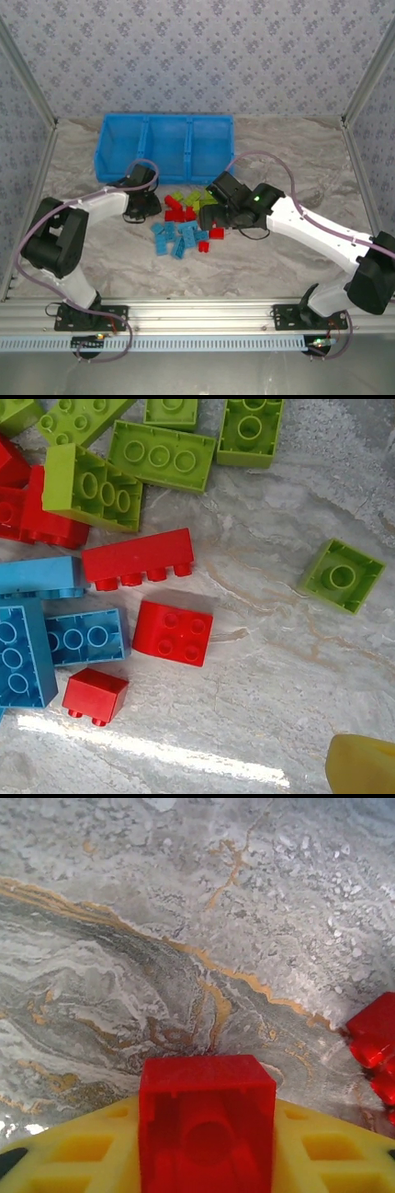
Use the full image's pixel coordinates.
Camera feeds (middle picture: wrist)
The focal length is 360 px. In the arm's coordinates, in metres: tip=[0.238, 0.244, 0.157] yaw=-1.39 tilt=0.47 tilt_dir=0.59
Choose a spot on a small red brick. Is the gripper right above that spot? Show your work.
Small red brick: at (93, 696)
Where the gripper would land: (193, 670)
Error right in the image ≈ -0.057 m
Error up in the image ≈ -0.011 m
Image right, in the arm's axes = (cos(yaw), sin(yaw)) = (cos(-1.39), sin(-1.39)) = (0.180, -0.984)
Image up, in the arm's axes = (-sin(yaw), cos(yaw)) = (0.984, 0.180)
Move = error right × image right + error up × image up = -0.057 × (0.180, -0.984) + (-0.011) × (0.984, 0.180) = (-0.021, 0.054) m
New position = tip + move = (0.238, 0.244) + (-0.021, 0.054) = (0.217, 0.298) m
Distance to move = √((-0.021)² + 0.054²) = 0.058 m
Lined up (within 0.02 m)? 0.058 ≥ 0.02, so no
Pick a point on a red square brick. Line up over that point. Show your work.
Red square brick: at (173, 632)
Where the gripper would land: (193, 670)
Error right in the image ≈ -0.010 m
Error up in the image ≈ 0.026 m
Image right, in the arm's axes = (cos(yaw), sin(yaw)) = (cos(-1.39), sin(-1.39)) = (0.180, -0.984)
Image up, in the arm's axes = (-sin(yaw), cos(yaw)) = (0.984, 0.180)
Move = error right × image right + error up × image up = -0.010 × (0.180, -0.984) + 0.026 × (0.984, 0.180) = (0.024, 0.015) m
New position = tip + move = (0.238, 0.244) + (0.024, 0.015) = (0.262, 0.259) m
Distance to move = √(0.024² + 0.015²) = 0.028 m
Lined up already (within 0.02 m)? 0.028 ≥ 0.02, so no
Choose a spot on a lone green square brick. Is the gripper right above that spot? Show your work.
Lone green square brick: at (342, 574)
Where the gripper would land: (193, 670)
Error right in the image ≈ 0.086 m
Error up in the image ≈ 0.058 m
Image right, in the arm's axes = (cos(yaw), sin(yaw)) = (cos(-1.39), sin(-1.39)) = (0.180, -0.984)
Image up, in the arm's axes = (-sin(yaw), cos(yaw)) = (0.984, 0.180)
Move = error right × image right + error up × image up = 0.086 × (0.180, -0.984) + 0.058 × (0.984, 0.180) = (0.073, -0.074) m
New position = tip + move = (0.238, 0.244) + (0.073, -0.074) = (0.311, 0.170) m
Distance to move = √(0.073² + (-0.074)²) = 0.104 m
Lined up (within 0.02 m)? 0.104 ≥ 0.02, so no
